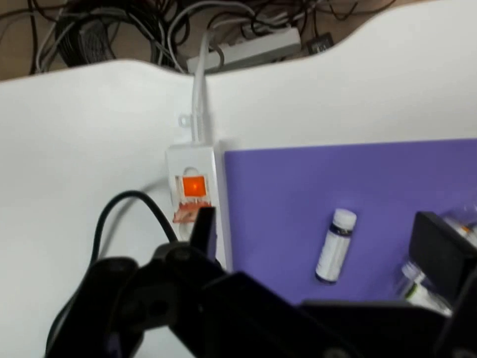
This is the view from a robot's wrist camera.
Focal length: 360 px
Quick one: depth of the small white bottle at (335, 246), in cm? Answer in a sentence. In camera coordinates, the small white bottle at (335, 246) has a depth of 37.8 centimeters.
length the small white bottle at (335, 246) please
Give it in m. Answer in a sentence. The length of the small white bottle at (335, 246) is about 0.082 meters.
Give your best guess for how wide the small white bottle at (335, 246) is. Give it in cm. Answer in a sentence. A grasp on the small white bottle at (335, 246) requires a jaw opening of about 2.6 centimeters.
